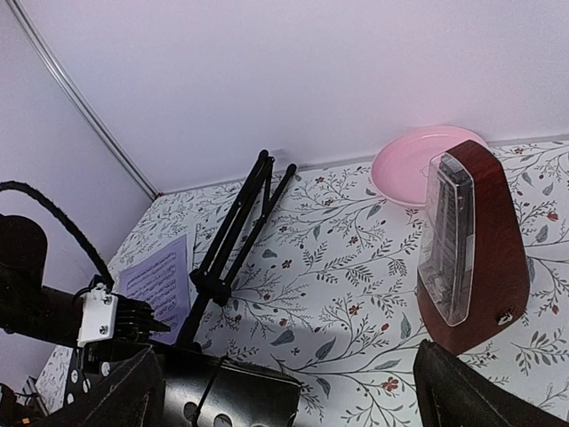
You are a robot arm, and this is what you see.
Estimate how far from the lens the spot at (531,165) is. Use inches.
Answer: 13.9 in
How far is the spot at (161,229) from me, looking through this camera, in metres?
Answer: 0.758 m
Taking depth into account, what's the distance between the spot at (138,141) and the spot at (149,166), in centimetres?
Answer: 9.8 cm
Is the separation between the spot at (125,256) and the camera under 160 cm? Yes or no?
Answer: yes
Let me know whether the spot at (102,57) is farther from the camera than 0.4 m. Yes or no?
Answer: yes
